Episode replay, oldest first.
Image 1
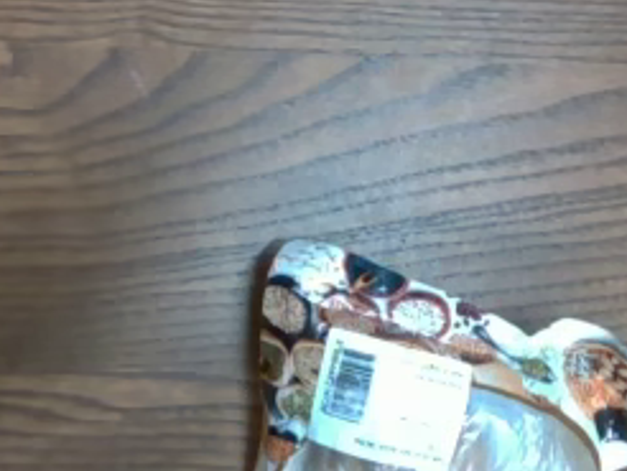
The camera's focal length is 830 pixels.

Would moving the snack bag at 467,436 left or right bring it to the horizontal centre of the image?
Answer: left
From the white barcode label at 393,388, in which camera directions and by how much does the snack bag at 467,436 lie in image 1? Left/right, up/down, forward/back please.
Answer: right: 24 millimeters / down: 16 millimeters / forward: 1 millimeter
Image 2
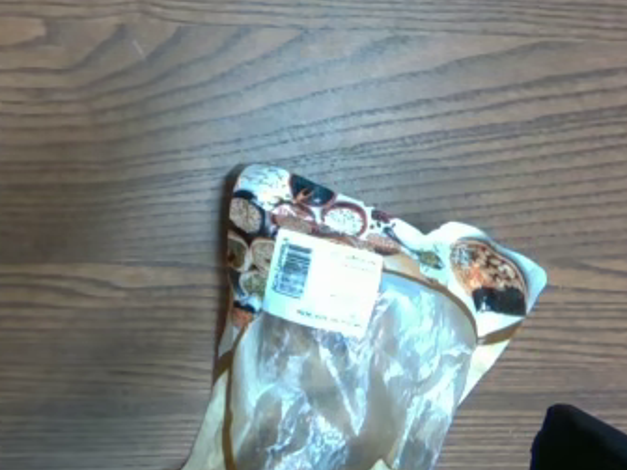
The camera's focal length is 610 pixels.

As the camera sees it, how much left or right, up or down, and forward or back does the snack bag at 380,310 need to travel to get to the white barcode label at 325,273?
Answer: left: 25 millimeters / up: 17 millimeters / back: 2 millimeters
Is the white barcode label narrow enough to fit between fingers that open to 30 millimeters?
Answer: no
